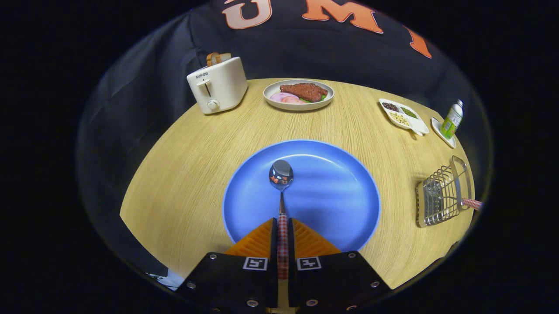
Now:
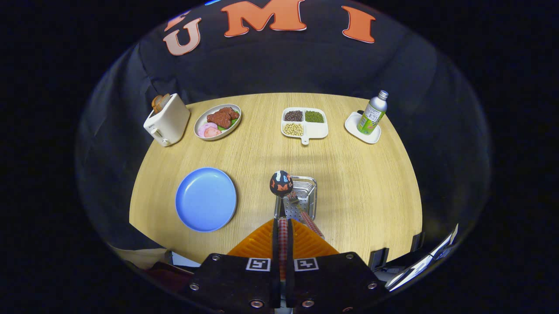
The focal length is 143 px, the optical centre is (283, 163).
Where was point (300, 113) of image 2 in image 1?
[394, 106]
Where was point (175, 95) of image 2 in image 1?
[238, 58]
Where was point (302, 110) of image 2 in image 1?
[394, 104]
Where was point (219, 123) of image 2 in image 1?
[304, 94]
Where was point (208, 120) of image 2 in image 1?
[284, 90]
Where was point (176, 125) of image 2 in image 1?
[235, 87]
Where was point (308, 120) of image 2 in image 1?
[406, 113]
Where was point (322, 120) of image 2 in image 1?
[416, 117]
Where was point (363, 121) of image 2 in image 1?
[447, 124]
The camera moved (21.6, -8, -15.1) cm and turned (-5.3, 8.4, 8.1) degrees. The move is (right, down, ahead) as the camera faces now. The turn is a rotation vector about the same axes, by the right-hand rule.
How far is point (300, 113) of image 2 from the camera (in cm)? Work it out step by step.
Match in image 1: (394, 106)
Lens distortion: too large to triangulate
Depth ≈ 48.5 cm
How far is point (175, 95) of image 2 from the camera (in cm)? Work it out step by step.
Match in image 1: (238, 58)
Lens distortion: too large to triangulate
Depth ≈ 42.4 cm
